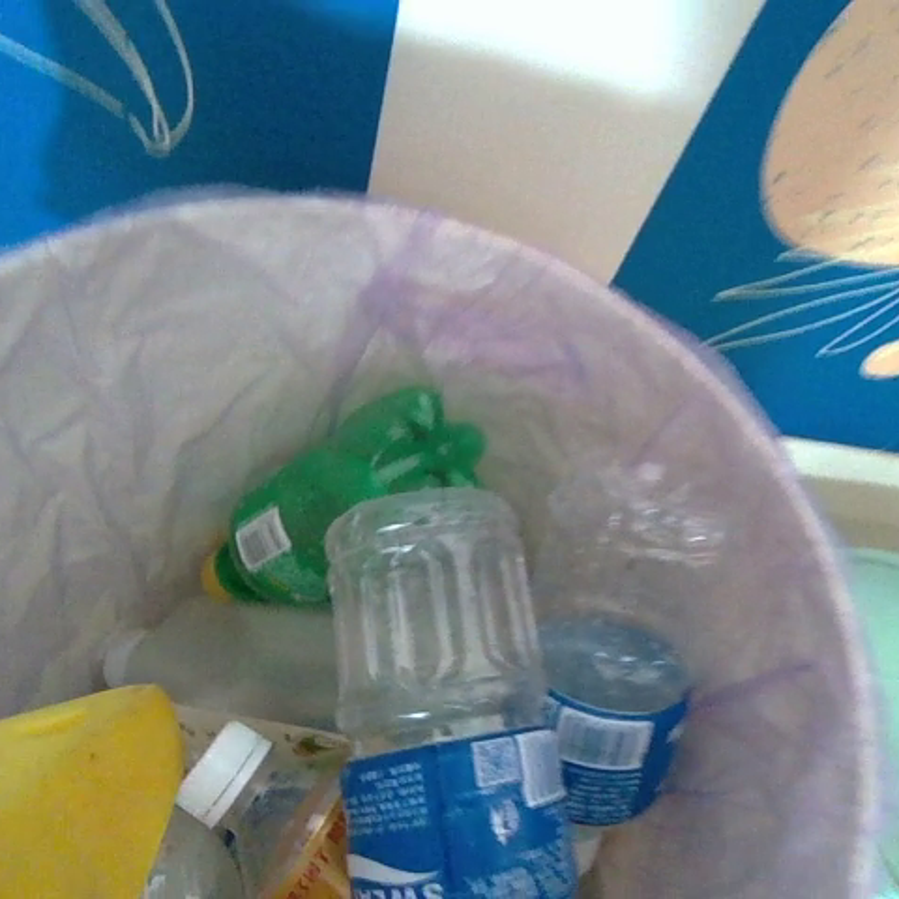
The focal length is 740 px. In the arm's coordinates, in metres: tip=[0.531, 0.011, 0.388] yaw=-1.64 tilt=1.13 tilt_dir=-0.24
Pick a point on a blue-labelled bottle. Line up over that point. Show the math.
Blue-labelled bottle: pixel (452, 781)
Going straight down, the gripper lands at: (393, 861)
Offset right in the picture ≈ 0.011 m
Offset up in the picture ≈ 0.018 m
Picture right, in the arm's axes = (cos(yaw), sin(yaw)) = (cos(-1.64), sin(-1.64)) = (-0.069, -0.998)
Picture up, in the arm's axes = (-sin(yaw), cos(yaw)) = (0.998, -0.069)
Move = offset right × picture right + offset up × picture up = 0.011 × (-0.069, -0.998) + 0.018 × (0.998, -0.069) = (0.017, -0.012) m
New position = tip + move = (0.531, 0.011) + (0.017, -0.012) = (0.548, -0.001) m
Length of the move = √(0.017² + (-0.012)²) = 0.021 m
Lined up already (within 0.02 m)? 0.021 ≥ 0.02, so no
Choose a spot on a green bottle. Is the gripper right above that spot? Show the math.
Green bottle: pixel (394, 444)
Going straight down, the gripper lands at: (393, 861)
Offset right in the picture ≈ -0.013 m
Offset up in the picture ≈ 0.142 m
Picture right, in the arm's axes = (cos(yaw), sin(yaw)) = (cos(-1.64), sin(-1.64)) = (-0.069, -0.998)
Picture up, in the arm's axes = (-sin(yaw), cos(yaw)) = (0.998, -0.069)
Move = offset right × picture right + offset up × picture up = -0.013 × (-0.069, -0.998) + 0.142 × (0.998, -0.069) = (0.143, 0.003) m
New position = tip + move = (0.531, 0.011) + (0.143, 0.003) = (0.674, 0.014) m
Length of the move = √(0.143² + 0.003²) = 0.143 m
Lined up (within 0.02 m)? 0.143 ≥ 0.02, so no
